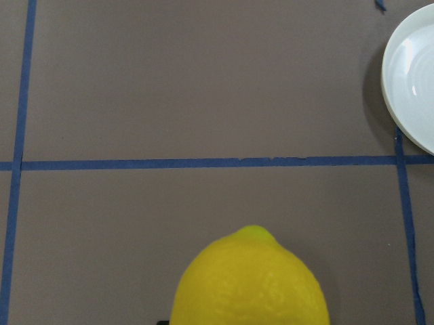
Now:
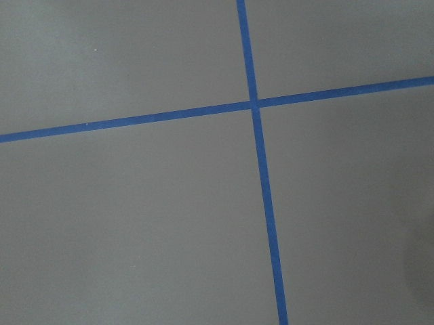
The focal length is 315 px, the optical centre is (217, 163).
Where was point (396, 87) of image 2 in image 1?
[168, 166]
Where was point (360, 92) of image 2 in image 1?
[130, 167]
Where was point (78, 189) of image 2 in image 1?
out of view
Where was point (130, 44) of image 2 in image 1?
out of view
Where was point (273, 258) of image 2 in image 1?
out of view
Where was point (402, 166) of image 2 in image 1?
[159, 253]
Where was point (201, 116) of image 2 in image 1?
out of view
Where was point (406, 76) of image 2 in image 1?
[180, 156]
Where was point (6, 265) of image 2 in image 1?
out of view
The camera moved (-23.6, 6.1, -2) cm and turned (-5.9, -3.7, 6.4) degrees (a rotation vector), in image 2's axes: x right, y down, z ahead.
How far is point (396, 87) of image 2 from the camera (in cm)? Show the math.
Match in image 1: (168, 166)
Lens distortion: small
With the camera's turn undone = (168, 166) rotated by (5.9, 3.7, -6.4) degrees = (187, 138)
Shift in x = 187 - 396 = -209 px
Pixels from centre = 187 - 217 = -30 px
Depth = (focal length × move right - pixels from centre × move ahead) / shift = (315 × (-23.6) - (-30) × (-2)) / (-209) = (-7434 - 60) / (-209) = -7494 / (-209) = 35.9 cm
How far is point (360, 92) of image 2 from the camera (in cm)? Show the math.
Match in image 1: (130, 167)
Lens distortion: small
With the camera's turn undone = (130, 167) rotated by (5.9, 3.7, -6.4) degrees = (151, 143)
Shift in x = 151 - 360 = -209 px
Pixels from centre = 151 - 217 = -66 px
Depth = (focal length × move right - pixels from centre × move ahead) / shift = (315 × (-23.6) - (-66) × (-2)) / (-209) = (-7434 - 132) / (-209) = -7566 / (-209) = 36.2 cm
